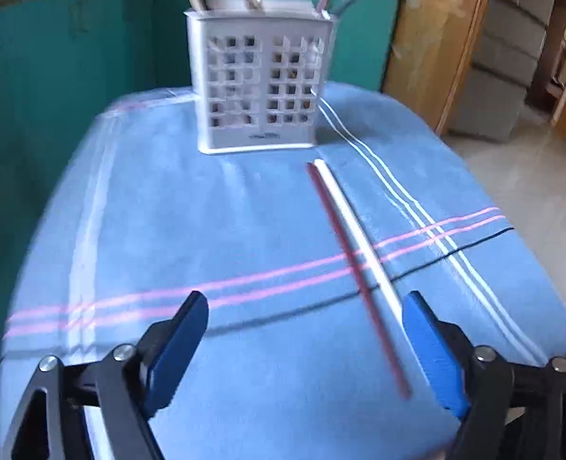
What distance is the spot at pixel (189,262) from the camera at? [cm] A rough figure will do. About 22 centimeters.
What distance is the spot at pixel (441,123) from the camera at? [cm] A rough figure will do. About 102 centimeters.
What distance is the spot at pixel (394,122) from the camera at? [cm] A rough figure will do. About 40 centimeters.
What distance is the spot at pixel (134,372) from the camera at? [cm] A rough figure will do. About 7 centimeters.
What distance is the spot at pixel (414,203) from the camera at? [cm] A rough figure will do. About 28 centimeters.
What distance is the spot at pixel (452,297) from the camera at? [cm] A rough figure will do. About 21 centimeters.
